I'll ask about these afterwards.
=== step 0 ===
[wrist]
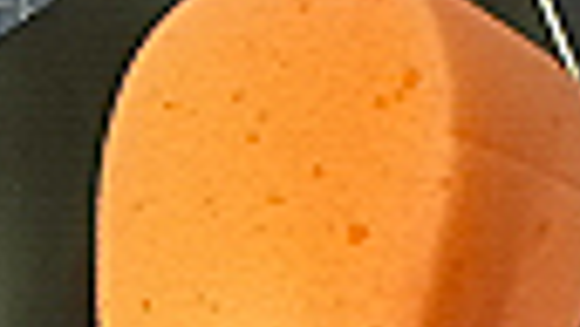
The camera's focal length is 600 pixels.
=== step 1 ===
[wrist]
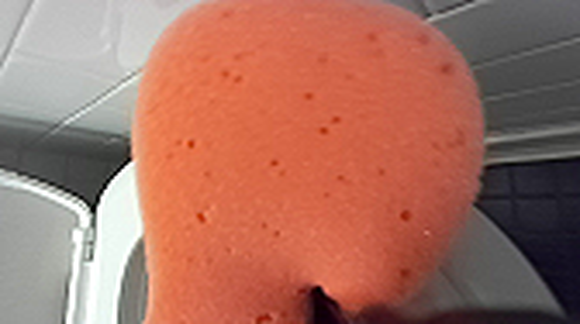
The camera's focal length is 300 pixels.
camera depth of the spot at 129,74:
14.7 in.
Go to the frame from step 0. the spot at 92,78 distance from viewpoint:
13.0 in.
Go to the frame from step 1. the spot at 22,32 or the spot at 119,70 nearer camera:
The spot at 22,32.
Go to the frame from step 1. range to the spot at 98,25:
11.3 in.
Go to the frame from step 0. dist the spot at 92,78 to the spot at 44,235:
4.7 in.
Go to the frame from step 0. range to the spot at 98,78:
12.9 in.
